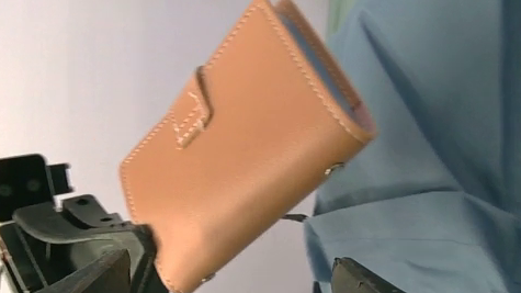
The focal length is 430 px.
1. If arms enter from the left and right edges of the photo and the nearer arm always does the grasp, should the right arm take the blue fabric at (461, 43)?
yes
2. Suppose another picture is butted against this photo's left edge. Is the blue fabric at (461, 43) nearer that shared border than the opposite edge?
no
